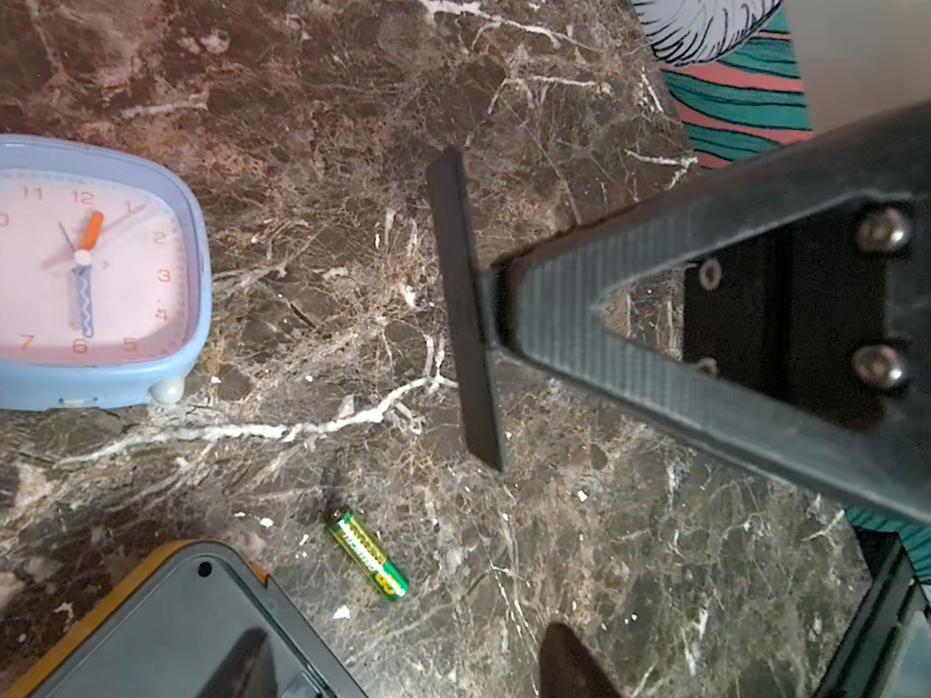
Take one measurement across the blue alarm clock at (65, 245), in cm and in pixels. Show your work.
Physical size ≈ 9.4 cm
Edge pixels: (65, 142), (65, 408)
Size in pixels = 408 - 142 = 266 px
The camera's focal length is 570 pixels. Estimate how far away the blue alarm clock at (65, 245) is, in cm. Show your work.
Depth = focal length × physical size / size in pixels = 570 × 9.4 / 266 = 20.1 cm
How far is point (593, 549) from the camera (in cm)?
36.3
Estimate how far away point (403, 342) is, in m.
0.32
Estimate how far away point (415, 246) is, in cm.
34.6
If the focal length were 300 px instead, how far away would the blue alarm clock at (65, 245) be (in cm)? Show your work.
Depth = focal length × physical size / size in pixels = 300 × 9.4 / 266 = 10.6 cm
